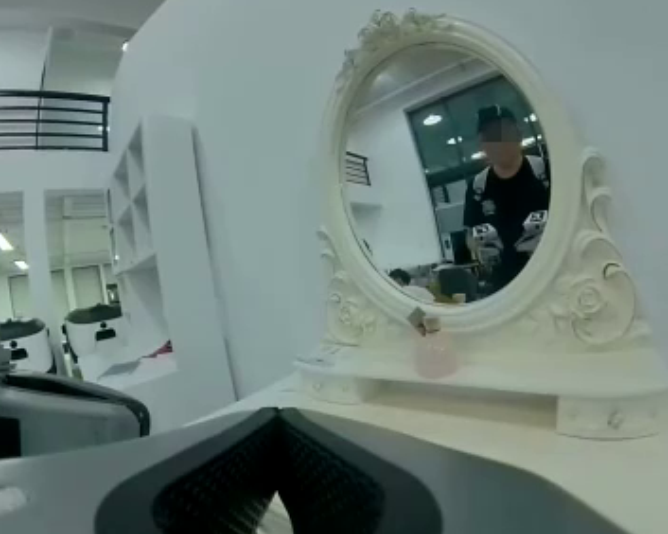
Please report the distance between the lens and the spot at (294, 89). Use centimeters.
about 78.9 cm
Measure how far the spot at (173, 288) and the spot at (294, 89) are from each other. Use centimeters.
about 86.5 cm
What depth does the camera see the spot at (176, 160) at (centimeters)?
about 111.3 cm
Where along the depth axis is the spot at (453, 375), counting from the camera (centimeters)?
about 48.0 cm
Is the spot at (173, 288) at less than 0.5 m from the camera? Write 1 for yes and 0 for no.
0
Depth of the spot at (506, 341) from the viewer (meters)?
about 0.501 m
